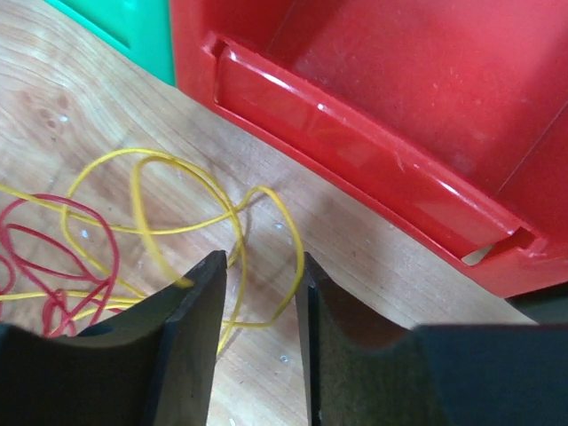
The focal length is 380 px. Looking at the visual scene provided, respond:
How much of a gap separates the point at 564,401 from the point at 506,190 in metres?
0.116

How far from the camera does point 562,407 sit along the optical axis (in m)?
0.030

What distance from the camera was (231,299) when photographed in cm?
16.1

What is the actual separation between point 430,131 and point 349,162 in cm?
4.6

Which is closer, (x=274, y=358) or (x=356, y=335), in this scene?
(x=356, y=335)

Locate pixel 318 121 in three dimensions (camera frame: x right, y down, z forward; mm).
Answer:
(9, -25, 103)

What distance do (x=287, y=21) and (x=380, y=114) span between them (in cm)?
4.8

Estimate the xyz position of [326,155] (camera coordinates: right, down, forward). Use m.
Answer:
(0.012, -0.017, 0.110)

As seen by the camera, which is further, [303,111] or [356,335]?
[303,111]

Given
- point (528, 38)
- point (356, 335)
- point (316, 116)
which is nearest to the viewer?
point (356, 335)

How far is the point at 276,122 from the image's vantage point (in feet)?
0.363

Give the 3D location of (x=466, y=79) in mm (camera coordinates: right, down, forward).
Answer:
(63, -46, 132)

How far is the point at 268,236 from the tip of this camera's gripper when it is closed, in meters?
0.011

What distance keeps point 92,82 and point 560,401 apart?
17.9 centimetres

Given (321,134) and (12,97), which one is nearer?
(321,134)

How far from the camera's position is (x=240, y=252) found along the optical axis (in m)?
0.157

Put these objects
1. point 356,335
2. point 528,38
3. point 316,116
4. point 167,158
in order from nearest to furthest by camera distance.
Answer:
point 356,335 < point 316,116 < point 528,38 < point 167,158

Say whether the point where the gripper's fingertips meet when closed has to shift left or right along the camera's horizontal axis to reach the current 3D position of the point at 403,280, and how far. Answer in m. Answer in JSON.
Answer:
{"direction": "right", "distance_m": 0.055}

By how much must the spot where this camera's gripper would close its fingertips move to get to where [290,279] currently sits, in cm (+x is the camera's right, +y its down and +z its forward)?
(1.2, 0.8, 0.6)

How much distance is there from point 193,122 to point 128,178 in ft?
0.126

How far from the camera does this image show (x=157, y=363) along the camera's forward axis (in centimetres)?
6.9

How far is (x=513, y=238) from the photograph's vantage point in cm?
9.9

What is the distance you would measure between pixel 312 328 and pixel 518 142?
0.313ft

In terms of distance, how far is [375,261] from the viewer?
149 millimetres

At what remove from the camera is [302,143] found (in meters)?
0.112

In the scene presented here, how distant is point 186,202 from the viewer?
0.159 metres

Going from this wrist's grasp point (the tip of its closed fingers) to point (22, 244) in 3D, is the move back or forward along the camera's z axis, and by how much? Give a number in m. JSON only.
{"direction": "forward", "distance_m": 0.026}
